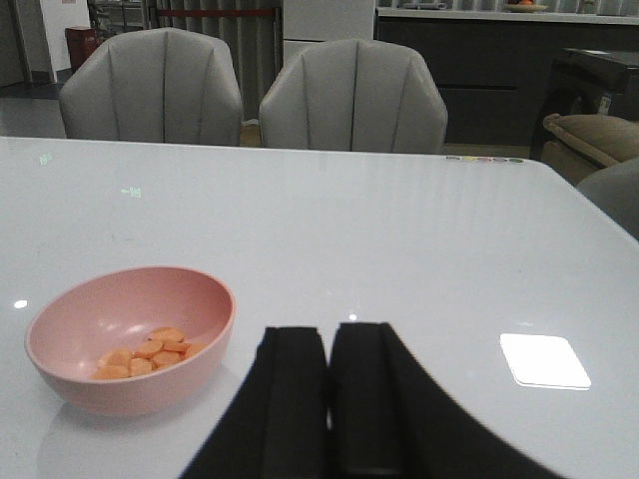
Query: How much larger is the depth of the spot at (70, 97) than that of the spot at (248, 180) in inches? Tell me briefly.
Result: Approximately 20.2 in.
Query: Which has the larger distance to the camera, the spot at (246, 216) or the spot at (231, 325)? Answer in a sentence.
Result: It's the spot at (246, 216).
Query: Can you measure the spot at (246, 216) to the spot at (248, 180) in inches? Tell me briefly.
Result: Approximately 5.2 in.
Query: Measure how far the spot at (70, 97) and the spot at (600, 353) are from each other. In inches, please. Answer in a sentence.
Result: The distance is about 50.8 in.
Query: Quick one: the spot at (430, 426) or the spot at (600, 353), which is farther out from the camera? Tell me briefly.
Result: Probably the spot at (600, 353).
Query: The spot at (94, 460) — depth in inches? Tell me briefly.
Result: About 11.9 in.
